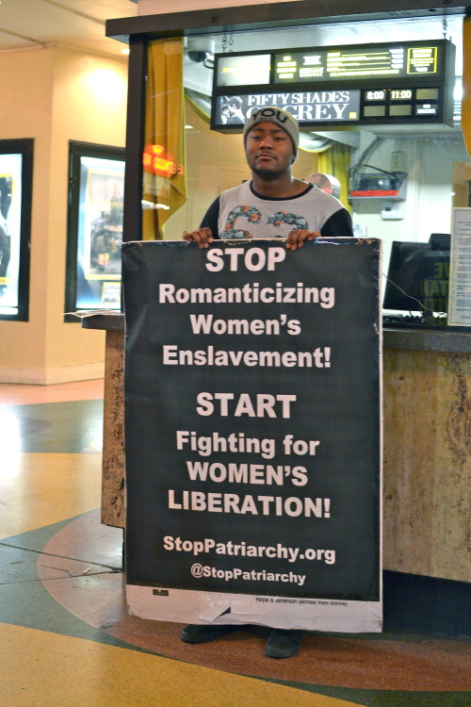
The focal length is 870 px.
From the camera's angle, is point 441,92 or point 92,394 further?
point 92,394

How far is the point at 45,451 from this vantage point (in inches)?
239

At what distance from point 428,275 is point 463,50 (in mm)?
929

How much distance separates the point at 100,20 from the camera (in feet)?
28.5

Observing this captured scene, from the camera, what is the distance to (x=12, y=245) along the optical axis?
9961 millimetres

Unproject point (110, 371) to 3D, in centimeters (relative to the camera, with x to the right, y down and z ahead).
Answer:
(-51, 8, 356)

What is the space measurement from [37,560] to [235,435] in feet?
4.73

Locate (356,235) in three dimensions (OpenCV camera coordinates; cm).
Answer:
(64, -62, 457)

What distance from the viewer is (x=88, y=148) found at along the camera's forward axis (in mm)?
9977

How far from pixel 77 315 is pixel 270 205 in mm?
947

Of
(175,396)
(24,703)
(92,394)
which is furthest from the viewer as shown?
(92,394)

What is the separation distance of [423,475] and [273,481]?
0.58 meters

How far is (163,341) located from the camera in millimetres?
2848

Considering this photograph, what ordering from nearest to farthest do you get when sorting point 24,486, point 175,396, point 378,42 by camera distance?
point 175,396 → point 378,42 → point 24,486

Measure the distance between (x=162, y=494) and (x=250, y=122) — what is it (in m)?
1.34

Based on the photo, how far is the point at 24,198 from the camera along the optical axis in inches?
387

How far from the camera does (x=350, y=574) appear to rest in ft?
8.81

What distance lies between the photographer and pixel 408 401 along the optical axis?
2998 mm

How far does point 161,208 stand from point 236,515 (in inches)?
77.4

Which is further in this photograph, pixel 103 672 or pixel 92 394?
pixel 92 394

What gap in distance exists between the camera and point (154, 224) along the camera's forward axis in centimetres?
420

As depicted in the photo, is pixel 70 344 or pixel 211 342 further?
pixel 70 344

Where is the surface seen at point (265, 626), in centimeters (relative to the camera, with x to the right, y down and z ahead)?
(10, 92, 293)
